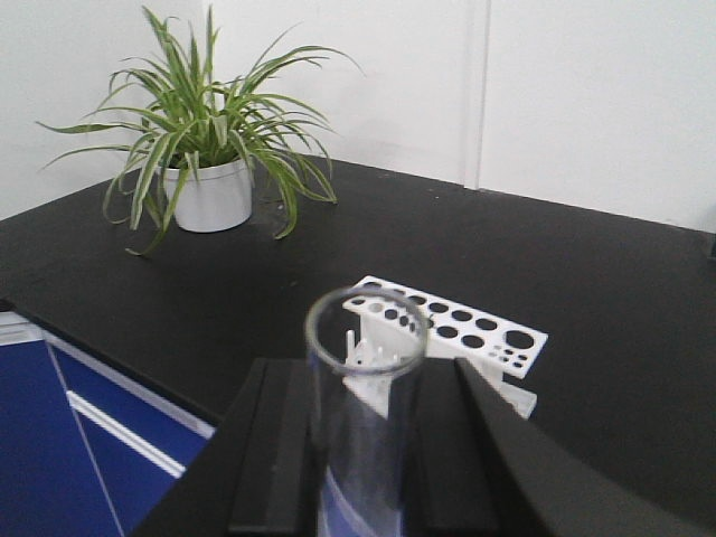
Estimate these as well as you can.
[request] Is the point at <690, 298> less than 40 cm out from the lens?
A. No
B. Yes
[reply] A
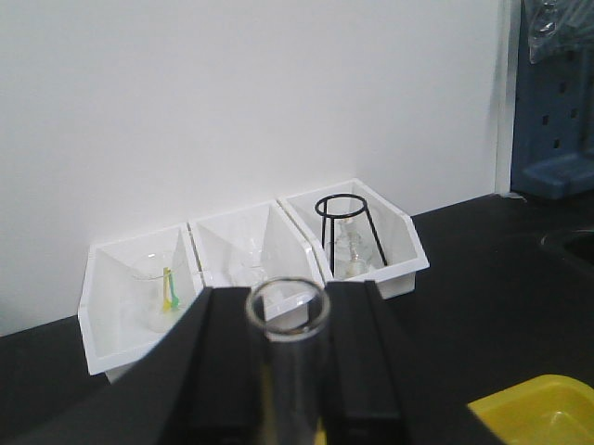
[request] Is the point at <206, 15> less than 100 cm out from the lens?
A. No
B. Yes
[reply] B
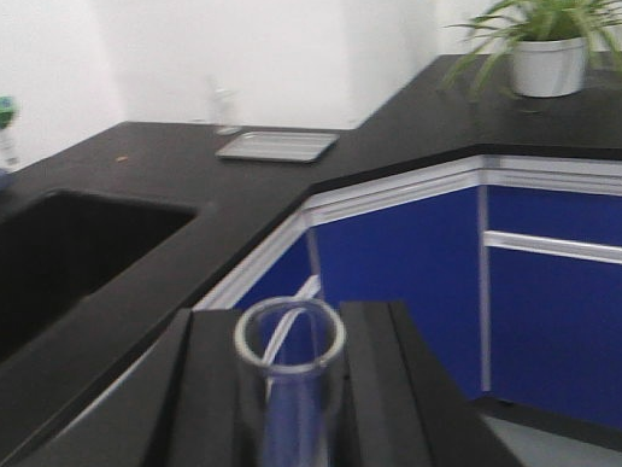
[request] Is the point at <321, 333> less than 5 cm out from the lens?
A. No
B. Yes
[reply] A
